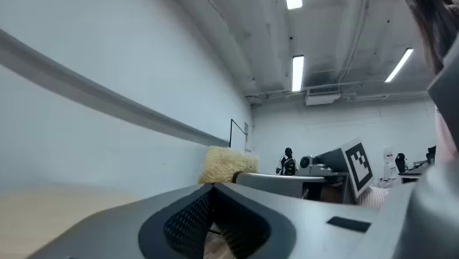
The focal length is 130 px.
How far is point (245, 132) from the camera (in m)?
3.180
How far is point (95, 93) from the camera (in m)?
0.756
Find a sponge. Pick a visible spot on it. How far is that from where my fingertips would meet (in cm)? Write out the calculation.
Where the fingertips would meet: pixel (225, 176), depth ≈ 11.0 cm
Sponge: pixel (227, 163), depth ≈ 16.3 cm
Forward = object depth − fingertip depth = 16.3 − 11.0 = 5.3 cm
Right of the fingertips ≈ 0.7 cm
Down from the fingertips ≈ 0.7 cm
Distance = √(forward² + right² + down²) = √(5.3² + 0.7² + 0.7²) = 5.4 cm
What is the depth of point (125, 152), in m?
0.937
